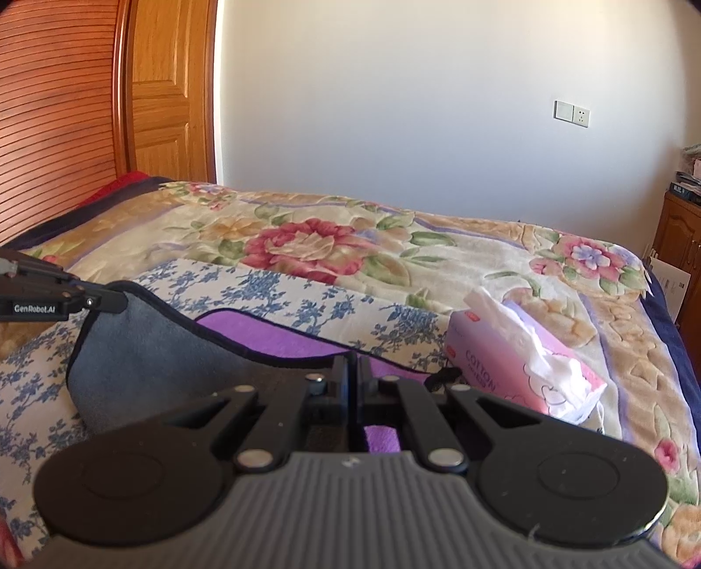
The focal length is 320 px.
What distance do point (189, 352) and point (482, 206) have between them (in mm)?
1492

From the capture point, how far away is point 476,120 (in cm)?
125.5

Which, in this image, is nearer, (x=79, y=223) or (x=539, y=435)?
(x=539, y=435)

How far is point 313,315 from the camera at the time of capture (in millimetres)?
409

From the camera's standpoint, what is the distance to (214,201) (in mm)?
888

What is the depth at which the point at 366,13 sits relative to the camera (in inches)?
45.60

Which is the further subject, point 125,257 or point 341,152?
point 341,152

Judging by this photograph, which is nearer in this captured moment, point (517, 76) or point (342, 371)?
point (342, 371)

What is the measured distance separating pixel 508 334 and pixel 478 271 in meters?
0.342

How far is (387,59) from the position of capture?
126.0 centimetres

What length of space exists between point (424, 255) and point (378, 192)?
1.060m

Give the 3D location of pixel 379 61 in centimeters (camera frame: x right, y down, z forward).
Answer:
(13.1, -107.2, 127.5)

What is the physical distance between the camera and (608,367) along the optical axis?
0.336m

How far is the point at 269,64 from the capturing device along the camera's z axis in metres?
1.457

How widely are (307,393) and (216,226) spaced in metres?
0.748

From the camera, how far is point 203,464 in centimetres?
5.1

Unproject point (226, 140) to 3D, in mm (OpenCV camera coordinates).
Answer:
(-789, -921, 1787)

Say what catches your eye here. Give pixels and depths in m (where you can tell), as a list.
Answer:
- wooden headboard [53,110]
- pink tissue box [526,372]: 0.231 m
